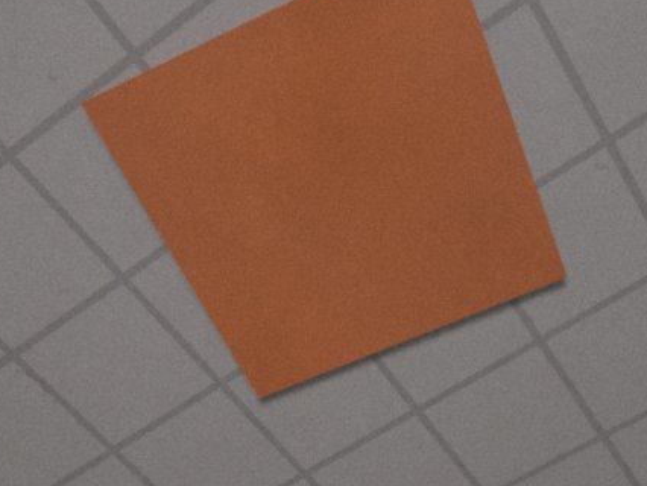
**Question:** Guess how far the tile near [337, 169] is from the lens.
A. 15.6 centimetres
B. 9.8 centimetres
**Answer:** A

**Question:** Looking at this photo, what's the depth of the point at [145, 357]?
A. 11.3 centimetres
B. 18.2 centimetres
**Answer:** B

**Question:** Which of the two, the point at [422, 339] or the point at [383, 15], is further from the camera?
A. the point at [383, 15]
B. the point at [422, 339]
**Answer:** B

**Question:** Estimate the distance that separates the point at [145, 357] and the point at [132, 75].
A. 8.6 centimetres
B. 4.2 centimetres
**Answer:** A

**Question:** Camera distance of the point at [63, 70]?
A. 10.6 centimetres
B. 14.9 centimetres
**Answer:** B

**Question:** The point at [2, 179] — depth?
A. 16.1 centimetres
B. 23.6 centimetres
**Answer:** A

